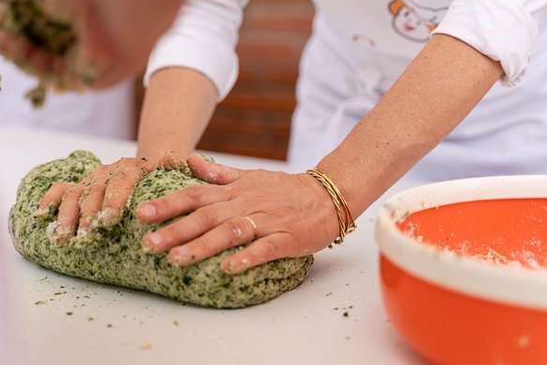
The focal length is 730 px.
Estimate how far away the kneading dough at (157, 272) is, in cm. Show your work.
Edge pixels: (15, 196), (312, 265)
True span: about 39.9 cm
Apparent span = sqrt((312 - 15)^2 + (265 - 196)^2) = 305 px
Depth = focal length * true span / apparent span = 730 * 39.9 / 305 = 95.5 cm
